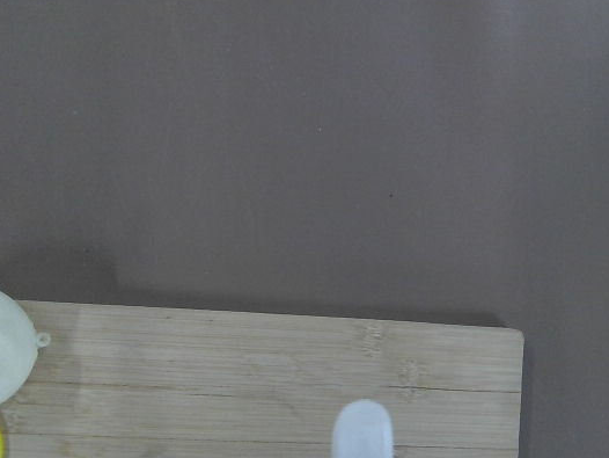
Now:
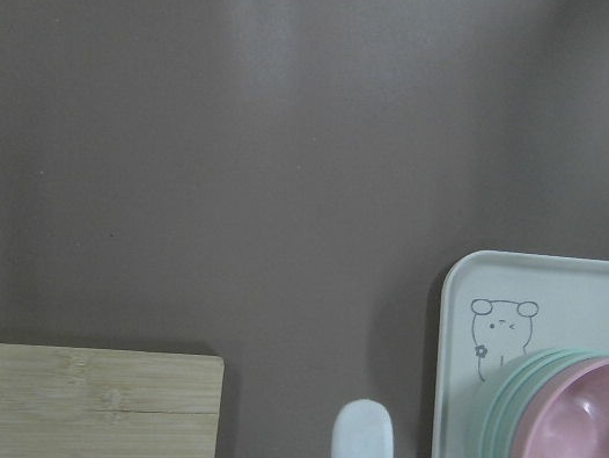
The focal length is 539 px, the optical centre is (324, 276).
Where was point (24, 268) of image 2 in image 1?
[308, 234]
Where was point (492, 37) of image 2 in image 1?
out of view
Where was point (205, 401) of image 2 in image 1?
[506, 379]
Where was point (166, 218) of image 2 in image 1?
[446, 175]
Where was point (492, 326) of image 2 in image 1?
out of view
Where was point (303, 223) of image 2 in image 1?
[593, 174]
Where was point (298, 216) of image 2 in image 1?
[586, 166]
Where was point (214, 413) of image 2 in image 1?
[517, 392]
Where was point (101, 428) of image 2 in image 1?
[400, 407]
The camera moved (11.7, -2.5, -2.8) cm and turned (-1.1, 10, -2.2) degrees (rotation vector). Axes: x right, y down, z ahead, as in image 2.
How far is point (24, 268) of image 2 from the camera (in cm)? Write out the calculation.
In image 1: (308, 234)
Lens distortion: small
Without the rotation = (308, 234) rotated by (1.1, -10, 2.2) degrees = (214, 220)
Disparity in x = 214 - 24 = 190 px
Pixels from centre = 214 - 324 = -110 px
Depth = (focal length * move right - pixels from centre * move ahead) / disparity = (539 * 11.7 - (-110) * (-2.8)) / 190 = (6306.3 - 308) / 190 = 5998.3 / 190 = 31.6 cm
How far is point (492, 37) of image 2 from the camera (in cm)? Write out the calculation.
In image 1: out of view, so can't triangulate
Estimated depth ~ 41.3 cm
